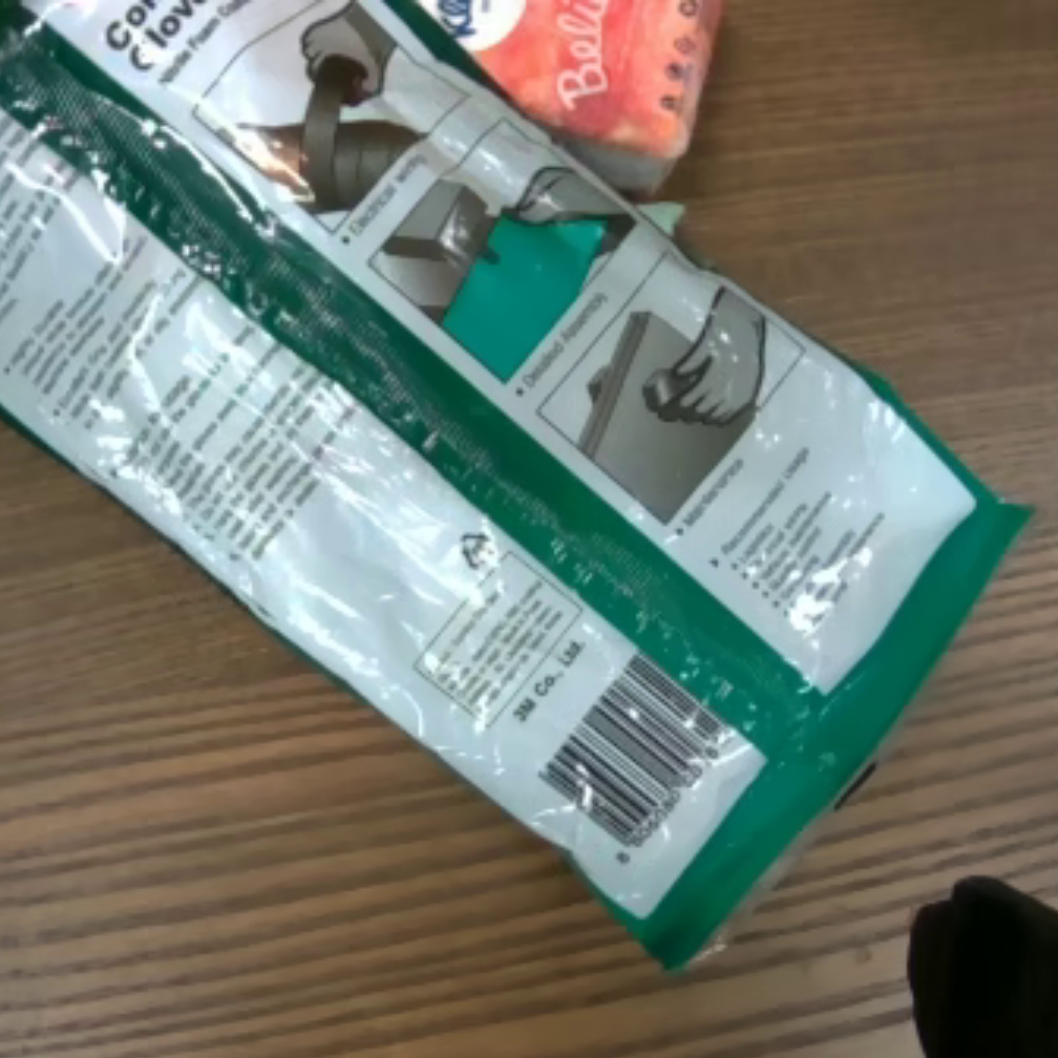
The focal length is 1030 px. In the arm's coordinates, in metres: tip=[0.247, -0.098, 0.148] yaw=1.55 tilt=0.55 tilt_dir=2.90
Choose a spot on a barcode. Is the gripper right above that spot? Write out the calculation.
Barcode: at (643, 744)
Going straight down, the gripper lands at: (363, 753)
Offset right in the picture: about 0.062 m
Offset up in the picture: about 0.005 m
Picture right, in the arm's axes = (cos(yaw), sin(yaw)) = (cos(1.55), sin(1.55)) = (0.021, 1.000)
Picture up, in the arm's axes = (-sin(yaw), cos(yaw)) = (-1.000, 0.021)
Move = offset right * picture right + offset up * picture up = 0.062 * (0.021, 1.000) + 0.005 * (-1.000, 0.021) = (-0.004, 0.062) m
Target = tip + move = (0.247, -0.098) + (-0.004, 0.062) = (0.243, -0.036) m
Distance to move = sqrt((-0.004)^2 + 0.062^2) = 0.062 m
Lined up (within 0.02 m)? 0.062 >= 0.02, so no
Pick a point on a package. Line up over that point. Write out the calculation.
Package: at (609, 530)
Going straight down, the gripper lands at: (363, 753)
Offset right in the picture: about 0.051 m
Offset up in the picture: about 0.052 m
Picture right, in the arm's axes = (cos(yaw), sin(yaw)) = (cos(1.55), sin(1.55)) = (0.021, 1.000)
Picture up, in the arm's axes = (-sin(yaw), cos(yaw)) = (-1.000, 0.021)
Move = offset right * picture right + offset up * picture up = 0.051 * (0.021, 1.000) + 0.052 * (-1.000, 0.021) = (-0.051, 0.052) m
Target = tip + move = (0.247, -0.098) + (-0.051, 0.052) = (0.196, -0.046) m
Distance to move = sqrt((-0.051)^2 + 0.052^2) = 0.073 m
Lined up before moving (within 0.02 m)? 0.073 >= 0.02, so no
